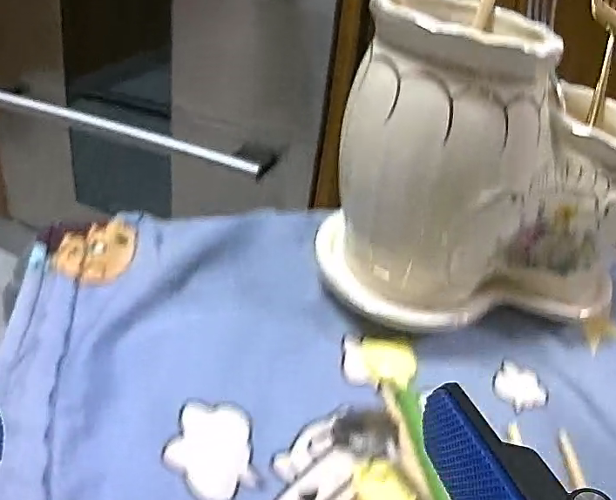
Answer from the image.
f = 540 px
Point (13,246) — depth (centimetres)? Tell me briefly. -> The camera sees point (13,246) at a depth of 97.2 cm.
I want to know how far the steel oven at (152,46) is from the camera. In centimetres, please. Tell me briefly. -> The distance between the lens and the steel oven at (152,46) is 60.5 cm.
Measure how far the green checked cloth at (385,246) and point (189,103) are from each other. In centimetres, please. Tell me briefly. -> I don't see the green checked cloth anywhere in the frame.
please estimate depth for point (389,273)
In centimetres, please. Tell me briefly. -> The range from the camera to point (389,273) is 24.8 cm.
